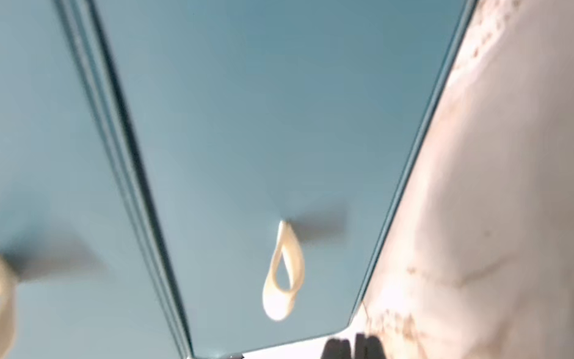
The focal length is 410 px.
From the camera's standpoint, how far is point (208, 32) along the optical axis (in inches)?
2.95

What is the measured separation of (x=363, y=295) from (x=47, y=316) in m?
0.108

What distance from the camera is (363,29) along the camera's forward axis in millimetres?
77

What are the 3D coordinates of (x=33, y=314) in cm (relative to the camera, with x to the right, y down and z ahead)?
(-7.3, 3.6, 14.1)

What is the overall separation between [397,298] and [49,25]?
0.123 metres

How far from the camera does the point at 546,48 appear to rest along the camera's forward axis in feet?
0.200

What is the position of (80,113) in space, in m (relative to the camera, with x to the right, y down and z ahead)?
(-0.039, -0.013, 0.086)

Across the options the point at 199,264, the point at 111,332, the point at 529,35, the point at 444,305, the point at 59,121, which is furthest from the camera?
the point at 111,332

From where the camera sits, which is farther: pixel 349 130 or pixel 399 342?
pixel 399 342

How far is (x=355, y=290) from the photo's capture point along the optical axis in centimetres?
16.9

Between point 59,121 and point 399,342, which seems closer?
point 59,121

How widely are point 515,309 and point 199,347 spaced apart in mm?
135

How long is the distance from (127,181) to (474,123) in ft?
0.261

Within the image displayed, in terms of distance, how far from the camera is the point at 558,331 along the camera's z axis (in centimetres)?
6.7

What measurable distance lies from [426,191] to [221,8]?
0.236ft

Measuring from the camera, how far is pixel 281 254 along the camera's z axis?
4.92 inches

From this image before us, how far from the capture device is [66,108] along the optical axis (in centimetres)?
8.5

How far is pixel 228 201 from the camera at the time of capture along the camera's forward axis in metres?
0.113

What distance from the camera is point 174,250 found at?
0.416 ft

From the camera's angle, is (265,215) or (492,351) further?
(265,215)

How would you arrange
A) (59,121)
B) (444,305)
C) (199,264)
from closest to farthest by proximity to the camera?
(59,121), (444,305), (199,264)

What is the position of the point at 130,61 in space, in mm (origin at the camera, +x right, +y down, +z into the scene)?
(-28, -20, 78)

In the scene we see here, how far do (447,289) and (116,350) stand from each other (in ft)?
0.403
